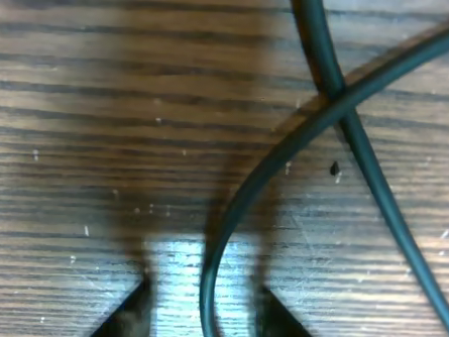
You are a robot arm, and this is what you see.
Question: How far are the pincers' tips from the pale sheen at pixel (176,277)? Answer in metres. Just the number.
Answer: 0.010

